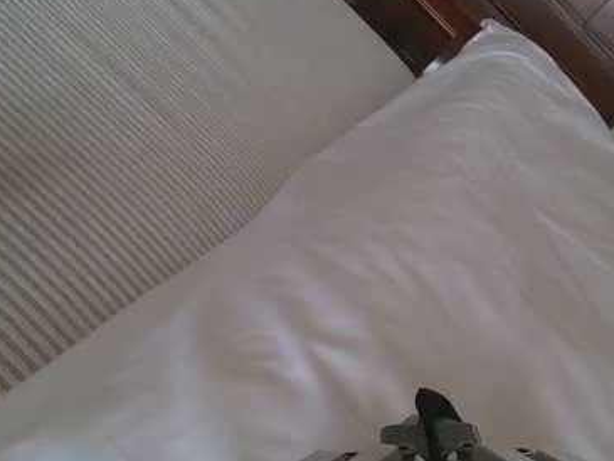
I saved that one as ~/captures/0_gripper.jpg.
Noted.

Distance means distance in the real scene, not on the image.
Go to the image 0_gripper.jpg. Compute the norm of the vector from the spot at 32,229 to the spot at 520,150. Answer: About 54.9 cm
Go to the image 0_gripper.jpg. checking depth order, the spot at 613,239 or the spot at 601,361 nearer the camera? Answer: The spot at 601,361
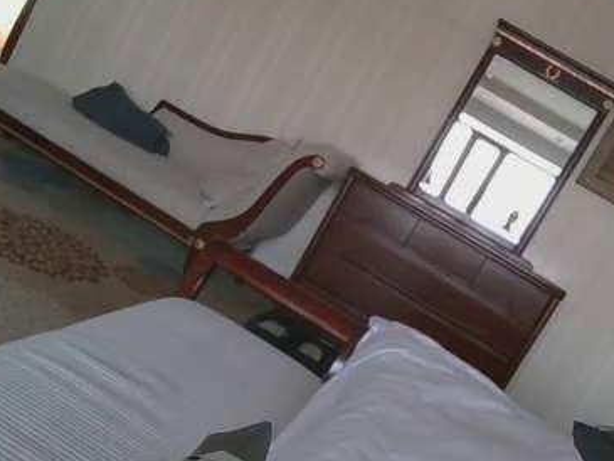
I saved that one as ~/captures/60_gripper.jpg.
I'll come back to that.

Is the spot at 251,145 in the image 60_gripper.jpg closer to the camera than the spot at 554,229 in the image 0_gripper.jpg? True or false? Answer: False
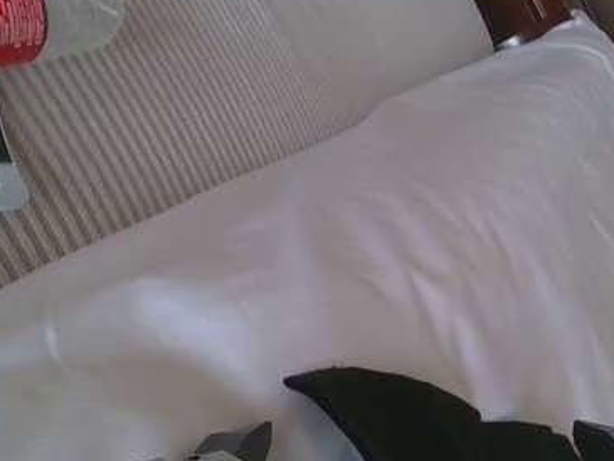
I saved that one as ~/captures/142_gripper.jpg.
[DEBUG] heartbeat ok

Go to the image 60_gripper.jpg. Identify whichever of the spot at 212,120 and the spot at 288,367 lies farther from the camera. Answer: The spot at 212,120
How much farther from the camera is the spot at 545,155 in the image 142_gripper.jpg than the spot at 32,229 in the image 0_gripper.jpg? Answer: 12.4 cm
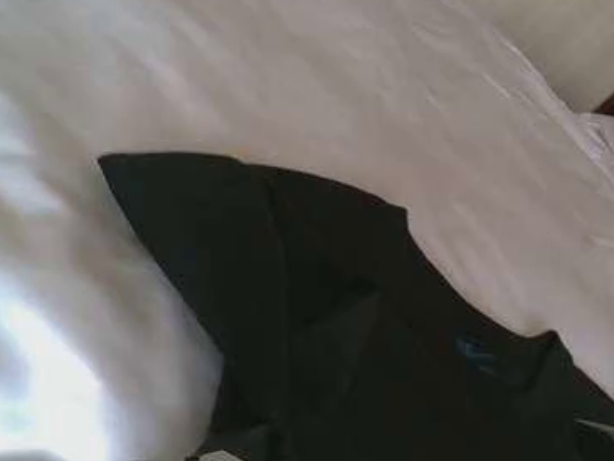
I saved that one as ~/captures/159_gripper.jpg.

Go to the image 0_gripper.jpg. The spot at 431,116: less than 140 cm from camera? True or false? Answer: True
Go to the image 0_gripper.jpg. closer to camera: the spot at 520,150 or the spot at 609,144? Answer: The spot at 520,150
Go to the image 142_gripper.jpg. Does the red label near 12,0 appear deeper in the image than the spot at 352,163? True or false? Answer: False
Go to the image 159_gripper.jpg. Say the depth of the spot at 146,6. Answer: About 42.4 cm
